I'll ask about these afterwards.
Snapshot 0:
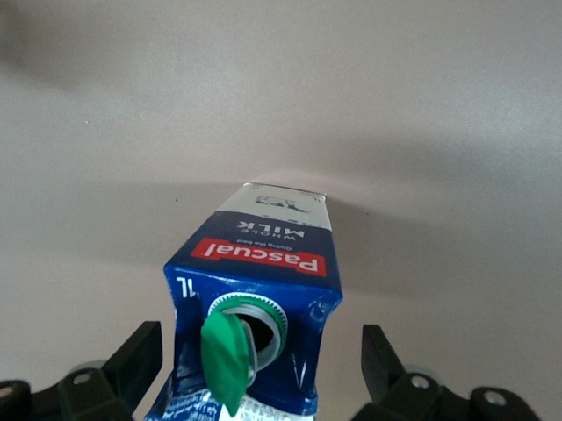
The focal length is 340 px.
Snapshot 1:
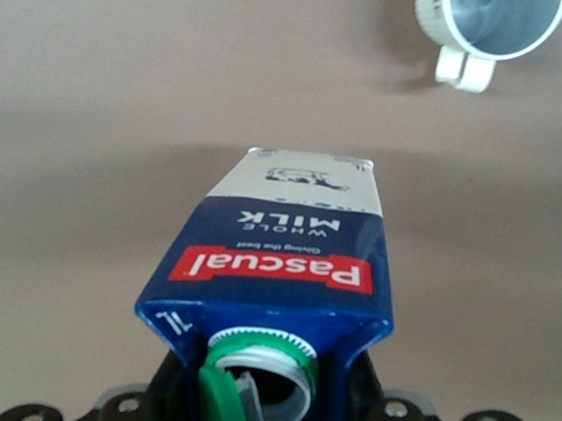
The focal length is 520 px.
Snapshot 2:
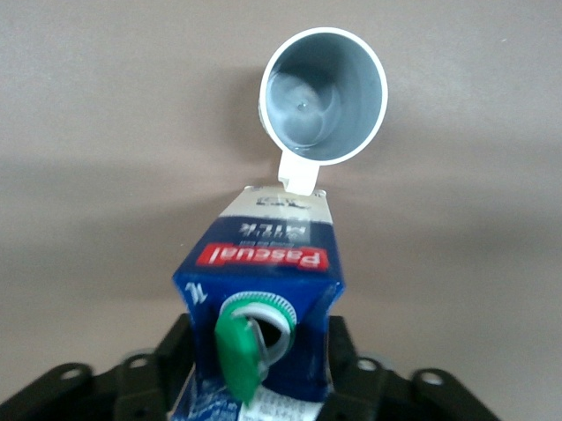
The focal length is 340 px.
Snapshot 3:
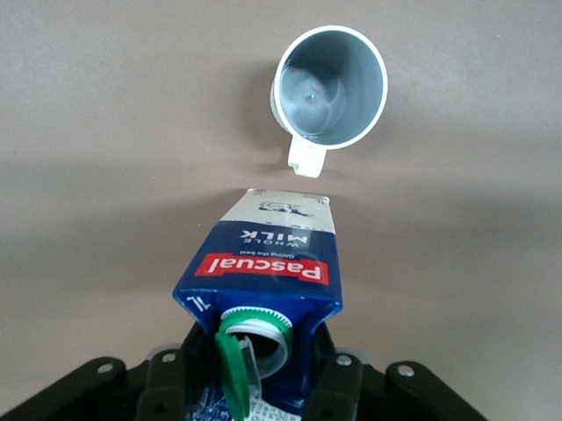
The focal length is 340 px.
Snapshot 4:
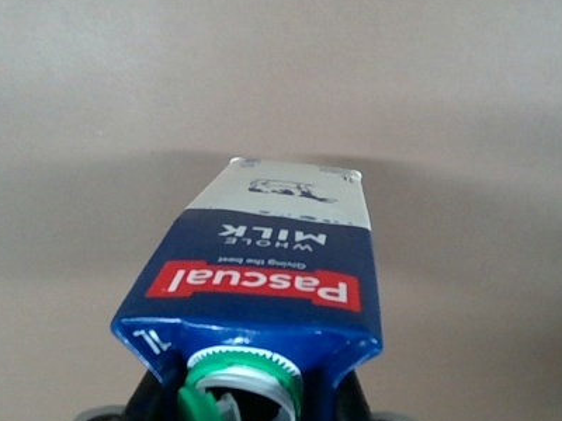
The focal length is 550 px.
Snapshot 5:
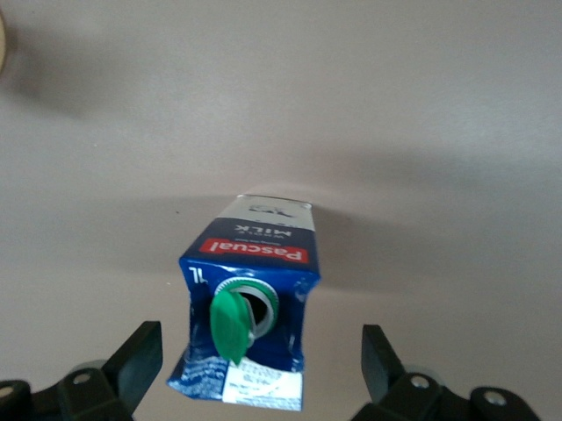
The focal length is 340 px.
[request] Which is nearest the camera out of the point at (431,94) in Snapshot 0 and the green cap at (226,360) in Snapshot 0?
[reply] The green cap at (226,360) in Snapshot 0
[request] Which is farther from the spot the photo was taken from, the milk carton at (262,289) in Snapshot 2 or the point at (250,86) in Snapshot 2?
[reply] The point at (250,86) in Snapshot 2
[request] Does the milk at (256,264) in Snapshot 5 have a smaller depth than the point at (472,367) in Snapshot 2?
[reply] Yes
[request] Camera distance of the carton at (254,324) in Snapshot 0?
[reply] 12.7 cm
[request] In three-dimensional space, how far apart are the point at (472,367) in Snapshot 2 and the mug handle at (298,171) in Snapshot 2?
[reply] 34.0 cm
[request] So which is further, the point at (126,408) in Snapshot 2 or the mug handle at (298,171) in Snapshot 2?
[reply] The mug handle at (298,171) in Snapshot 2
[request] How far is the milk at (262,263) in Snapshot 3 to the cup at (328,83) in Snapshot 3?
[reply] 23.6 cm
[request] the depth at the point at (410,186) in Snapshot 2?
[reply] 33.3 cm
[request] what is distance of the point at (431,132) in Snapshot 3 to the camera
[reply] 34.9 cm
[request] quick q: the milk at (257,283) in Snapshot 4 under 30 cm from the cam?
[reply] Yes
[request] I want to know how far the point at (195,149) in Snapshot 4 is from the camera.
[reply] 41.8 cm
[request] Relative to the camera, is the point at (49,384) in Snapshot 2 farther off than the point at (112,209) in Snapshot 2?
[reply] No
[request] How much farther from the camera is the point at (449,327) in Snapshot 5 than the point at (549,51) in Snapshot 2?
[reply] 6.4 cm
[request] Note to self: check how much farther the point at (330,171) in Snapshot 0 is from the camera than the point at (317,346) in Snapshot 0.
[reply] 17.5 cm
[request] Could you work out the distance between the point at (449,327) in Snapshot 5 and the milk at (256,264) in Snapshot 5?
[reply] 30.8 cm
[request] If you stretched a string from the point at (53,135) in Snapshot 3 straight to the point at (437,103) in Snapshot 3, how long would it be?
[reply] 37.5 cm
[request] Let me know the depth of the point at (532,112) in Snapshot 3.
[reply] 35.3 cm
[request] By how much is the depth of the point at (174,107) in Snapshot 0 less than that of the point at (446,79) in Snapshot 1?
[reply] 9.9 cm
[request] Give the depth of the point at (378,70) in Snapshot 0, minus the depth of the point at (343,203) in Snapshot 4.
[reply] 7.2 cm
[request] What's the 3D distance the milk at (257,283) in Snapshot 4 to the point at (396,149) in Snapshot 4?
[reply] 28.8 cm
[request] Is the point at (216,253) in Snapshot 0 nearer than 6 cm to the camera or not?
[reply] No
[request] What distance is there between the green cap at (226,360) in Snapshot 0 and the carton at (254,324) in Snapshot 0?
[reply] 1.7 cm
